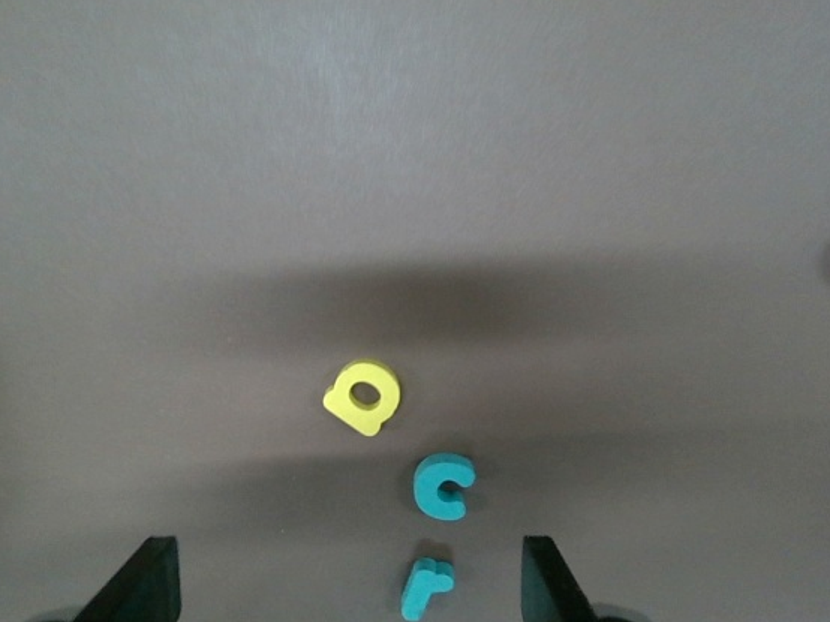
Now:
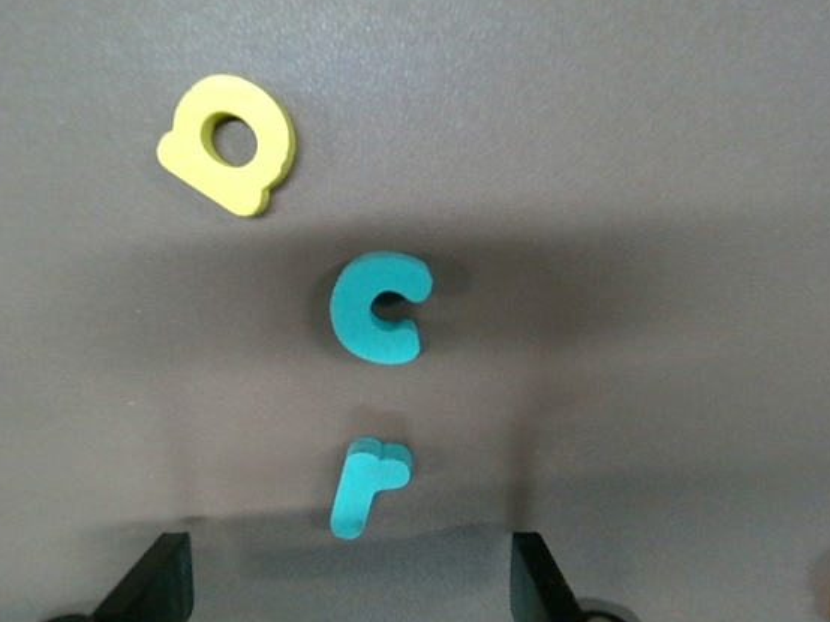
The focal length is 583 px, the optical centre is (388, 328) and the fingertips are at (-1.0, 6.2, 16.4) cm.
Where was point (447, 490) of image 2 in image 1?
[479, 592]
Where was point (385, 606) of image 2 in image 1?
out of view
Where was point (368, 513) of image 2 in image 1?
[426, 605]
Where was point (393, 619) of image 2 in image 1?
out of view
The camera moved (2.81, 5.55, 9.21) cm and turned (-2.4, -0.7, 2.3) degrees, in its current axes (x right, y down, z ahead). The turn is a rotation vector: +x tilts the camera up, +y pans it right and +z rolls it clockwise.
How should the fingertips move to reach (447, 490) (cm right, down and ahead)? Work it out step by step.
In image 1: (479, 592)
Lens distortion: small
Without the rotation = (479, 592) rotated by (2.4, 0.7, -2.3) degrees = (495, 560)
Disparity in y = 560 - 490 = 70 px
Pixels from centre = 560 - 328 = 232 px
Depth = (focal length · move down - pixels from centre · move ahead) / disparity = (583 · 5.55 - 232 · 9.21) / 70 = (3235.65 - 2136.72) / 70 = 1098.93 / 70 = 15.7 cm
Right of the camera = (x - centre x) · depth / focal length = (447 - 388) · 15.7 / 583 = 1.6 cm
Down from the camera = (y - centre y) · depth / focal length = (490 - 328) · 15.7 / 583 = 4.4 cm
Offset = (right, down, depth) - fingertips = (1.6, 4.4, 15.7) - (-1.0, 6.2, 16.4) = (2.6, -1.8, -0.7) cm
Between the fingers? no
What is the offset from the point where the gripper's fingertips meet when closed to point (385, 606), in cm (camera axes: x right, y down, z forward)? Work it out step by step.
In image 1: out of view, so can't triangulate
Depth by eye ≈ 16.1 cm
Right of the camera = (x - centre x) · depth / focal length = (385 - 388) · 16.1 / 583 = -0.1 cm
Down from the camera = (y - centre y) · depth / focal length = (606 - 328) · 16.1 / 583 = 7.7 cm
Offset = (right, down, depth) - fingertips = (-0.1, 7.7, 16.1) - (-1.0, 6.2, 16.4) = (0.9, 1.5, -0.3) cm
Between the fingers? maybe
